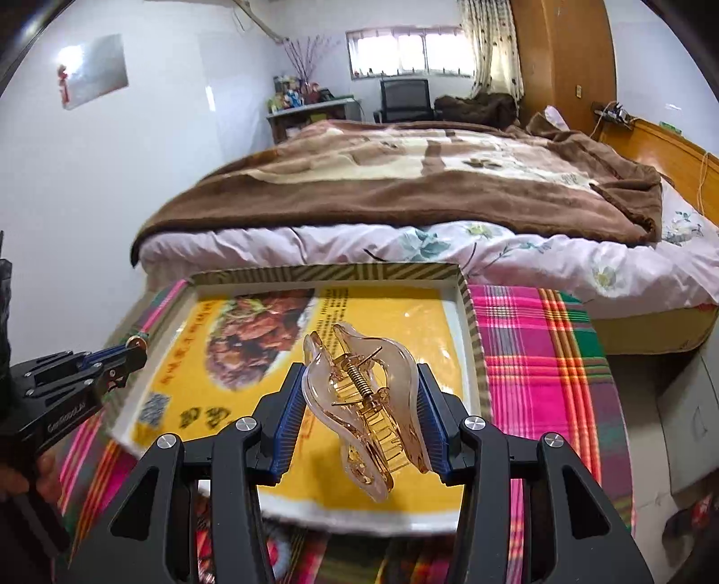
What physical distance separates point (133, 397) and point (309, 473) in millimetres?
208

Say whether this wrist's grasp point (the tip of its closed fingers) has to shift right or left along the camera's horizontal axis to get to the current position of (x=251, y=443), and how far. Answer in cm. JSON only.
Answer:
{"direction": "left", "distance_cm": 3.1}

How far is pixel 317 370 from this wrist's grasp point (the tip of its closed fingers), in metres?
0.024

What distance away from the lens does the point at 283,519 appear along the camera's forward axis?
137 millimetres

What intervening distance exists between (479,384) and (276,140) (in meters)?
2.597

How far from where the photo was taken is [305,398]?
10.2 cm

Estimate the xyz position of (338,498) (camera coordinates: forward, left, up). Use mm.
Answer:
(147, 13, -128)

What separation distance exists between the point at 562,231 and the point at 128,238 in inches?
66.66

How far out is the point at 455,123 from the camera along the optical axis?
1.385m

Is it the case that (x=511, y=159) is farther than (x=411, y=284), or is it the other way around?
(x=511, y=159)

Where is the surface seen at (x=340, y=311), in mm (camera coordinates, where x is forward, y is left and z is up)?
(275, 17, -10)

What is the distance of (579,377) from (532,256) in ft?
0.893

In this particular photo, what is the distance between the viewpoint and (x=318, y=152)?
0.916 meters

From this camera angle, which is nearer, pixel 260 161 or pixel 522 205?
pixel 522 205

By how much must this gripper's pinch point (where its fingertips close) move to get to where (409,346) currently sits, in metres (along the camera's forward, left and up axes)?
(0.105, -0.044, -0.002)

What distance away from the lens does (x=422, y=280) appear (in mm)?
275

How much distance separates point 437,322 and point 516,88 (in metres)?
2.540

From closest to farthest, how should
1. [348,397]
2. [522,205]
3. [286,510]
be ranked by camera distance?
[348,397] < [286,510] < [522,205]

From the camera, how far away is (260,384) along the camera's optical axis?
0.219m

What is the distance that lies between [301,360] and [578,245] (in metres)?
0.533

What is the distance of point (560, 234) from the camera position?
0.448 meters

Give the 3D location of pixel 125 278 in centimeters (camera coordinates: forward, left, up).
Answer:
(102.7, 117.2, 11.6)

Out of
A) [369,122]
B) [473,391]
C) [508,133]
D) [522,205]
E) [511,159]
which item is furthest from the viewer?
[369,122]

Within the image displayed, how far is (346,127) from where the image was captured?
4.711 ft

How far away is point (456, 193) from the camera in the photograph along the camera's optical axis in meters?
0.594

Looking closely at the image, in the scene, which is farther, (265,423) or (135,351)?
(135,351)

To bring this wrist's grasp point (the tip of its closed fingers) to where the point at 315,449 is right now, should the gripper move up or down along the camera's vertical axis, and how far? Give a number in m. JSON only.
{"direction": "down", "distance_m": 0.068}
